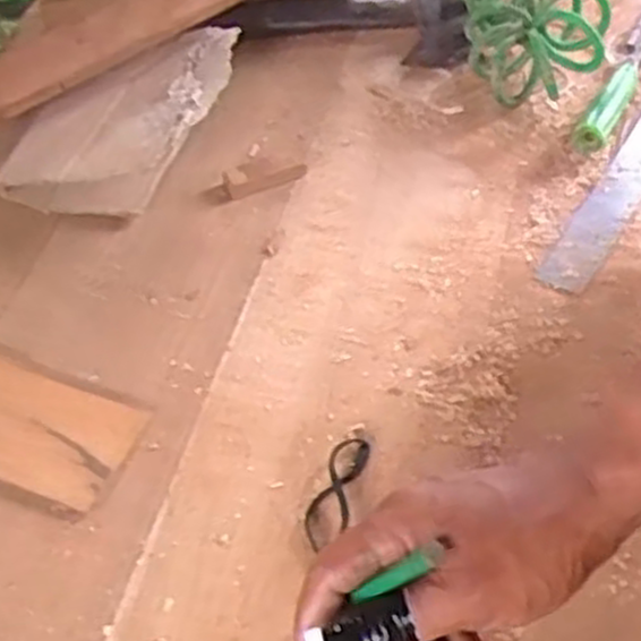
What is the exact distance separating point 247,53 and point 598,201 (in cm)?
33.7

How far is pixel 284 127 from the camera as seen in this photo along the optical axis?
0.751 m

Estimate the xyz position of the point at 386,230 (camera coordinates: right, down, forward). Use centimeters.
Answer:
(4.9, -6.7, 67.5)

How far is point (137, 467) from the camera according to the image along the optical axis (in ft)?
1.832

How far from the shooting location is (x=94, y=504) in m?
0.543

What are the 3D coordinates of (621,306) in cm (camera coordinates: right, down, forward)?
(20.5, -1.0, 61.6)

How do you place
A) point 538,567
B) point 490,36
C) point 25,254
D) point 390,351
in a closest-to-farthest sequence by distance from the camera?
point 538,567 → point 390,351 → point 25,254 → point 490,36

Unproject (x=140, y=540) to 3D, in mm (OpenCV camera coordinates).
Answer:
(-103, 127, 529)

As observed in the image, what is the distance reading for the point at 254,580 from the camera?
51.0 cm

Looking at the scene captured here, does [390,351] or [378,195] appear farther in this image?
[378,195]

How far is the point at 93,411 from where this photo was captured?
1.897ft

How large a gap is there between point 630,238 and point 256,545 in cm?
34.8

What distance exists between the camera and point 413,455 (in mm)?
554

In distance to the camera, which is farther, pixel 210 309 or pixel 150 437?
pixel 210 309

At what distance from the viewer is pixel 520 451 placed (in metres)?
0.550

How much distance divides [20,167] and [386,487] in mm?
369

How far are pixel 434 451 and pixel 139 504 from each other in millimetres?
179

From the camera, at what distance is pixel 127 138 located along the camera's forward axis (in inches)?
26.49

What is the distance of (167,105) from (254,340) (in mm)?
208

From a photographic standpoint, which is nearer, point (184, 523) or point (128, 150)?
point (184, 523)

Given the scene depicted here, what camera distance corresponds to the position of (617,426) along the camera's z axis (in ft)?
1.234

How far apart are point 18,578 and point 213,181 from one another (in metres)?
0.336

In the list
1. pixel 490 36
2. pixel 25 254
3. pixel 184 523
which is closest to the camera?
pixel 184 523
